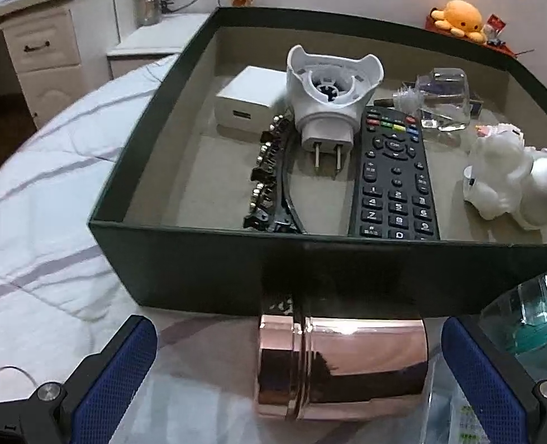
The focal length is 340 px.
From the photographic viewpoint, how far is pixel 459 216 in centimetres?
17.8

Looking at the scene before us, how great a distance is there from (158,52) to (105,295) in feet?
3.387

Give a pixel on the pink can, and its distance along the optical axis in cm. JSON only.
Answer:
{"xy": [340, 368], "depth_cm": 9.0}

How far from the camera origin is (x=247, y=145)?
0.209 m

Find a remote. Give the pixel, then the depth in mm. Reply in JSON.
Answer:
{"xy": [394, 174], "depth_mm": 175}

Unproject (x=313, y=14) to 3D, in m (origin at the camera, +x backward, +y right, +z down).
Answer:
(-0.246, 0.031, -0.171)

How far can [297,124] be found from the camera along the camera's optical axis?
0.191m

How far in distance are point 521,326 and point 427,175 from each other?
4.03 inches

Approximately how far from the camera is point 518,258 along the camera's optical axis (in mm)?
99

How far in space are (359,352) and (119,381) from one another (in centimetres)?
6.9

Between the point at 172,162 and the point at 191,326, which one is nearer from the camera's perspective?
the point at 191,326

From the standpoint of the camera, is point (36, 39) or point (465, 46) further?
point (36, 39)

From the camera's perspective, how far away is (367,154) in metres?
0.184

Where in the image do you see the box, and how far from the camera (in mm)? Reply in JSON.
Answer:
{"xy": [383, 270], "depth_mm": 106}

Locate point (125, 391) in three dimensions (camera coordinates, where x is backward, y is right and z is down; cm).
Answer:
(-8.5, -4.4, 4.9)

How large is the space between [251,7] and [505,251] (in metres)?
0.256

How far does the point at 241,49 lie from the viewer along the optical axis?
26.5 centimetres

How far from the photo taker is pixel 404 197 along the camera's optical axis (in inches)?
6.35

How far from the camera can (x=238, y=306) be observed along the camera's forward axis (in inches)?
5.13

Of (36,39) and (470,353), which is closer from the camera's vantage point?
(470,353)
